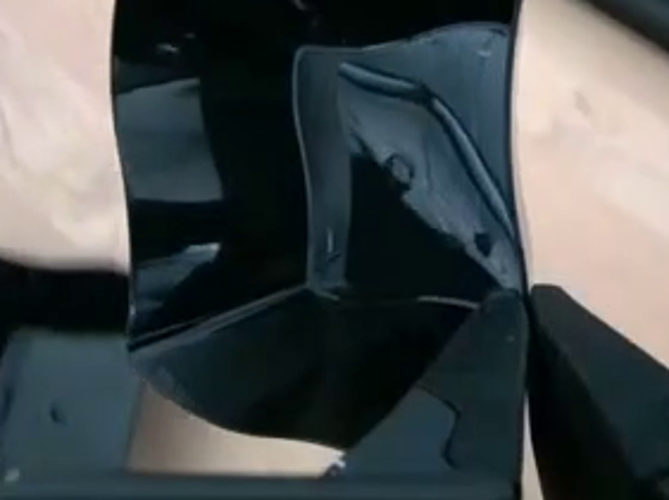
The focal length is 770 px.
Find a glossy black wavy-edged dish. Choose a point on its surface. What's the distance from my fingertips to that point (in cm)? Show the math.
Where the fingertips would meet: pixel (517, 317), depth ≈ 10.9 cm
Glossy black wavy-edged dish: pixel (313, 46), depth ≈ 13.4 cm
Forward = object depth - fingertip depth = 13.4 - 10.9 = 2.5 cm
Right of the fingertips ≈ -3.3 cm
Down from the fingertips ≈ -4.3 cm
Distance = √(forward² + right² + down²) = √(2.5² + (-3.3)² + (-4.3)²) = 6.0 cm
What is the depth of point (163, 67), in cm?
13.8
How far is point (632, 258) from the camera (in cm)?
26.7
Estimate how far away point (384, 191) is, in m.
0.13
